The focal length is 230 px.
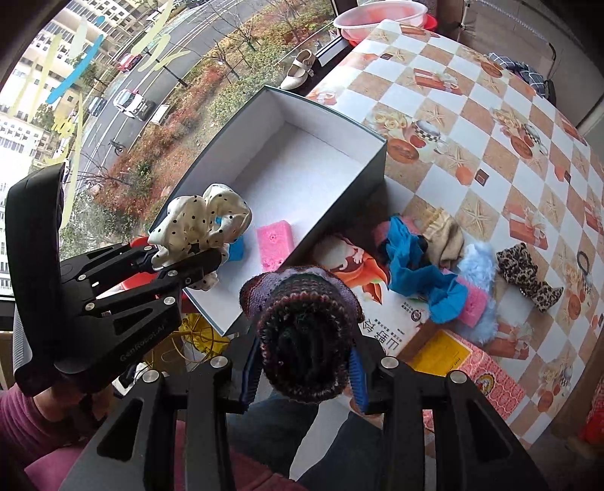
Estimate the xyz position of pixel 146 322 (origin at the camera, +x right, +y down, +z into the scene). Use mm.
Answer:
(-82, 33, 97)

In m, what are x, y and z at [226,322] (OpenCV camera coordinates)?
(-0.095, 0.078, 0.266)

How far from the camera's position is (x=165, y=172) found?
1738mm

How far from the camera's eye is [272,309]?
0.090 meters

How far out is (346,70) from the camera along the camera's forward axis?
338 mm

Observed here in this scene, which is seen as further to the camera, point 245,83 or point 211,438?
point 245,83

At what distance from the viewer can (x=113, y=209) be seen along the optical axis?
6.532ft

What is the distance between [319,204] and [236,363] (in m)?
0.277

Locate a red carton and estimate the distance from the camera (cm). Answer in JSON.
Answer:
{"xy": [479, 373], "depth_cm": 12.3}

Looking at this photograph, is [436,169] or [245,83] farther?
[245,83]

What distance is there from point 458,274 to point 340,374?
0.233m

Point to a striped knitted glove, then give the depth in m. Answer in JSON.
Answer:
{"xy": [302, 332], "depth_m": 0.089}

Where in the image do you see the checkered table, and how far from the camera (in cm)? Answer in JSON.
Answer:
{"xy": [472, 124], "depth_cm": 26.6}

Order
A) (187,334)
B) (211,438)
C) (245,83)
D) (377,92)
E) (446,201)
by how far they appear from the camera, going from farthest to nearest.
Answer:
(245,83) → (187,334) → (377,92) → (446,201) → (211,438)

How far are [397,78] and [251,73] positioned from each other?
2.021 metres

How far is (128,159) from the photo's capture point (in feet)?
6.676

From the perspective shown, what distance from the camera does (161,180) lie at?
1.735 meters

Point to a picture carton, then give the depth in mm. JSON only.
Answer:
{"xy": [381, 302], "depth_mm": 230}

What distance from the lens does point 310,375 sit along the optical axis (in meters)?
0.091

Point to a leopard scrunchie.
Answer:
[528,275]

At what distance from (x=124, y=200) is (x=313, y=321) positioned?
2.770 metres

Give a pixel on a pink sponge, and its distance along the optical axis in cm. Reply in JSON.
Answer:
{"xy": [273, 241], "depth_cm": 31.6}

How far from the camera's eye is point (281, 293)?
98 millimetres
